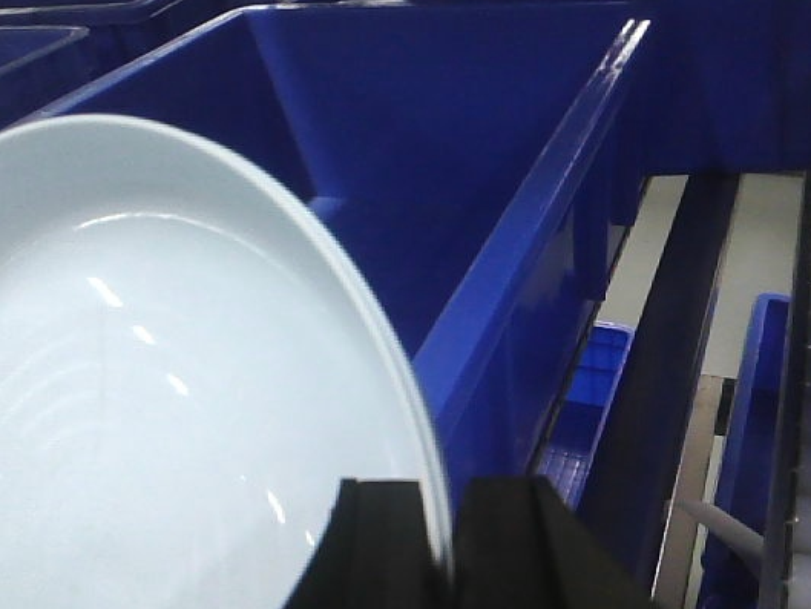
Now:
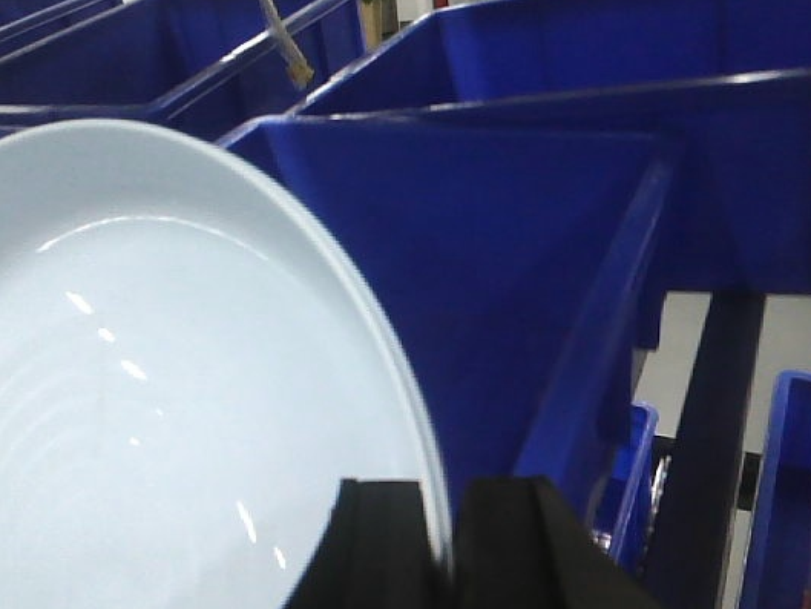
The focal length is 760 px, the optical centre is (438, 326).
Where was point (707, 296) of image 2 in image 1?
[684, 178]
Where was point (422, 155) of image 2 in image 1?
[404, 37]
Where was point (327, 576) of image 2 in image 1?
on the gripper
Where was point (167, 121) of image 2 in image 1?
[152, 21]
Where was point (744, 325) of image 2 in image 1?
[717, 201]
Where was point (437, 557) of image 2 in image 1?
on the gripper
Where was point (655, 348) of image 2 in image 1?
[632, 228]
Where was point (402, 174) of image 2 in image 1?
[385, 58]
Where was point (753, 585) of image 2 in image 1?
[729, 490]
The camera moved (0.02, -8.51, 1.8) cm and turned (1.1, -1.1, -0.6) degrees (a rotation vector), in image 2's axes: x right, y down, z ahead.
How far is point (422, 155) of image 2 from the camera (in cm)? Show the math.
Match in image 1: (404, 37)
Lens distortion: small
With the camera's turn undone = (404, 37) rotated by (-1.1, 1.1, 0.6) degrees = (422, 53)
Parallax in y = 53 − 155 = -102 px
Pixels from centre = 53 − 326 = -273 px
Depth = (focal length × move down − pixels from centre × move ahead) / parallax = (760 × (-8.51) − (-273) × 1.8) / (-102) = (-6467.6 − (-491.4)) / (-102) = -5976.2 / (-102) = 58.6 cm
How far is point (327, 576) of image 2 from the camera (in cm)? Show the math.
Match in image 1: it moves with the camera, so can't triangulate
Estimated depth ≈ 9.2 cm
